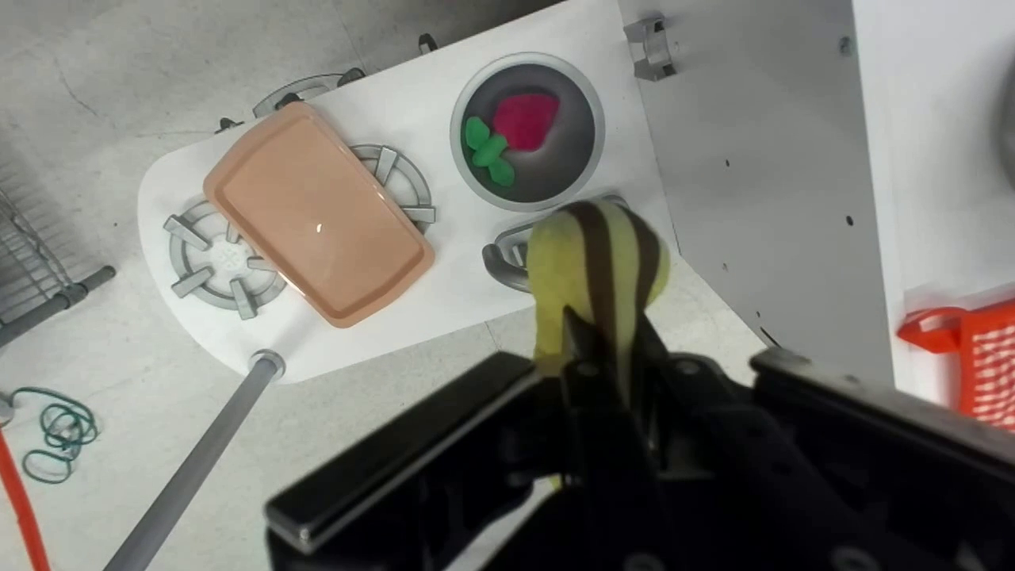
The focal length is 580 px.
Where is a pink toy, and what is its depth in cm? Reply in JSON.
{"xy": [527, 119], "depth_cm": 63.3}
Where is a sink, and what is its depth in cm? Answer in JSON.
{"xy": [567, 167], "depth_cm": 64.5}
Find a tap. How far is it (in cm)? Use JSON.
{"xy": [507, 274], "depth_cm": 51.8}
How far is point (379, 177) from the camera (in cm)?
62.3
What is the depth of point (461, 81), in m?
0.600
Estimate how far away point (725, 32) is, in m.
0.347
